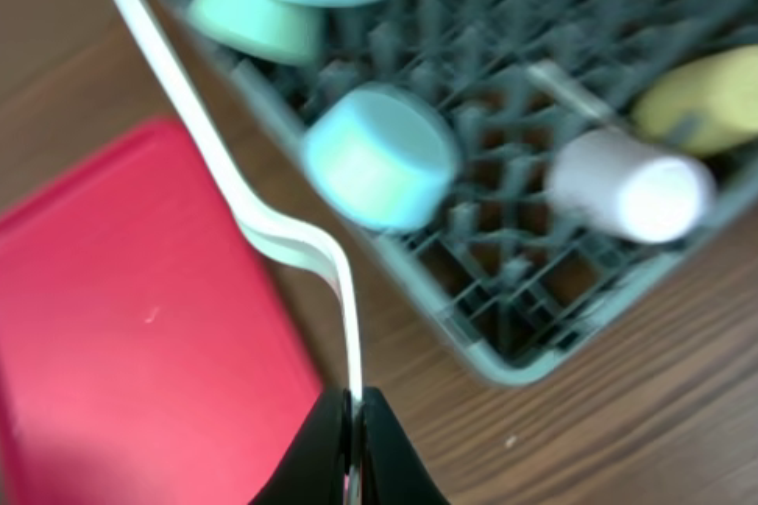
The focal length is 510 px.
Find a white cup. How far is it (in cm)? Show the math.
Pixel: (632, 186)
Edge pixels: (555, 160), (701, 215)
Size in the image = √((701 − 555)² + (215 − 160)²) = 156 px
Physical size ≈ 10.3 cm
Distance from the camera = focal length × physical size / size in the image = 510 × 10.3 / 156 = 33.7 cm
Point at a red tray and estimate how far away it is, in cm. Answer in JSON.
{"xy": [152, 382], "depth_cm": 46.3}
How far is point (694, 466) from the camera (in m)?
0.37
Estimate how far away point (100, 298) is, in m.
0.50
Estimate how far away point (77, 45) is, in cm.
59.4
